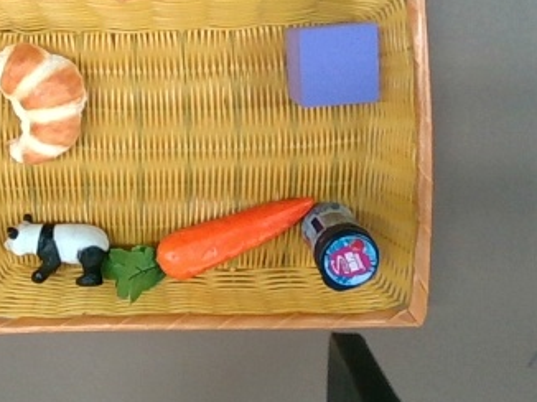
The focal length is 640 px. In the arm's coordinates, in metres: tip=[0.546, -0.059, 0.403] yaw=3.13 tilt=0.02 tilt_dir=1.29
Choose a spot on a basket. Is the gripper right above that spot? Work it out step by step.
Basket: at (195, 137)
Going straight down, the gripper lands at: (171, 148)
Offset right in the image ≈ 0.021 m
Offset up in the image ≈ 0.009 m
Image right, in the arm's axes = (cos(yaw), sin(yaw)) = (cos(3.13), sin(3.13)) = (-1.000, 0.012)
Image up, in the arm's axes = (-sin(yaw), cos(yaw)) = (-0.012, -1.000)
Move = offset right × image right + offset up × image up = 0.021 × (-1.000, 0.012) + 0.009 × (-0.012, -1.000) = (-0.021, -0.009) m
Goal = tip + move = (0.546, -0.059) + (-0.021, -0.009) = (0.525, -0.068) m
Distance to move = √((-0.021)² + (-0.009)²) = 0.023 m
Lined up (within 0.02 m)? 0.023 ≥ 0.02, so no
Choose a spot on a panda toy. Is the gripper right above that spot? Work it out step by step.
Panda toy: at (70, 244)
Going straight down, the gripper lands at: (171, 148)
Offset right in the image ≈ -0.088 m
Offset up in the image ≈ -0.078 m
Image right, in the arm's axes = (cos(yaw), sin(yaw)) = (cos(3.13), sin(3.13)) = (-1.000, 0.012)
Image up, in the arm's axes = (-sin(yaw), cos(yaw)) = (-0.012, -1.000)
Move = offset right × image right + offset up × image up = -0.088 × (-1.000, 0.012) + (-0.078) × (-0.012, -1.000) = (0.089, 0.077) m
Goal = tip + move = (0.546, -0.059) + (0.089, 0.077) = (0.635, 0.018) m
Distance to move = √(0.089² + 0.077²) = 0.118 m
Lined up (within 0.02 m)? 0.118 ≥ 0.02, so no
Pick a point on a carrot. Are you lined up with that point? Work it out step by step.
Carrot: at (210, 244)
Going straight down, the gripper lands at: (171, 148)
Offset right in the image ≈ 0.032 m
Offset up in the image ≈ -0.080 m
Image right, in the arm's axes = (cos(yaw), sin(yaw)) = (cos(3.13), sin(3.13)) = (-1.000, 0.012)
Image up, in the arm's axes = (-sin(yaw), cos(yaw)) = (-0.012, -1.000)
Move = offset right × image right + offset up × image up = 0.032 × (-1.000, 0.012) + (-0.080) × (-0.012, -1.000) = (-0.031, 0.080) m
Goal = tip + move = (0.546, -0.059) + (-0.031, 0.080) = (0.515, 0.021) m
Distance to move = √((-0.031)² + 0.080²) = 0.086 m
Lined up (within 0.02 m)? 0.086 ≥ 0.02, so no
